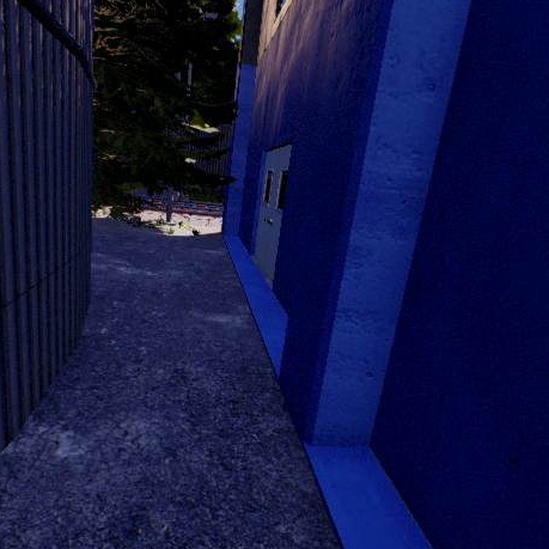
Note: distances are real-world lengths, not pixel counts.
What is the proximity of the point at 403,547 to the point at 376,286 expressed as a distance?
149cm

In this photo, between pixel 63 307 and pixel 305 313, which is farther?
pixel 63 307

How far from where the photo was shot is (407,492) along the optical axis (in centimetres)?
243

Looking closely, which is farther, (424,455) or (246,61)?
(246,61)

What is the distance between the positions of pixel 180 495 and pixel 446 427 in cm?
159

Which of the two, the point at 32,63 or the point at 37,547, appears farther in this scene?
the point at 32,63

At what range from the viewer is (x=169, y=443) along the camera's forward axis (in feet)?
8.79

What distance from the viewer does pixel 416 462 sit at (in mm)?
2364

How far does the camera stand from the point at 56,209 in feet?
9.72

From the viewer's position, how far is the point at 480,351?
1963 millimetres

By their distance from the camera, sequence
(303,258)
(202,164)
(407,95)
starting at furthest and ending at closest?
(202,164)
(303,258)
(407,95)

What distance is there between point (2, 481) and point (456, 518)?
253 centimetres

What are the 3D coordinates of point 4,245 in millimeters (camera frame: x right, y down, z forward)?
(-1609, -171, 2140)

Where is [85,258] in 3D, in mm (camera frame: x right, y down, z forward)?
(-2232, -183, 4320)

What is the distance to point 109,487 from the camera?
222cm

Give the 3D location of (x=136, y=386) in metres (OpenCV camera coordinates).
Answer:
(-1.23, 1.00, 3.30)

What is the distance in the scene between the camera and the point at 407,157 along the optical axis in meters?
2.42

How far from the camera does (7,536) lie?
5.97 feet

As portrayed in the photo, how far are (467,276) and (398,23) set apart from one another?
145cm

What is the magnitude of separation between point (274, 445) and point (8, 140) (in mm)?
2672

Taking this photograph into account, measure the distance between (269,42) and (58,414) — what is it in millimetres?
9406

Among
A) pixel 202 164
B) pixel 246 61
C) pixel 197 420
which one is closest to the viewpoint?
pixel 197 420

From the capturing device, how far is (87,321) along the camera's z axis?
448 cm
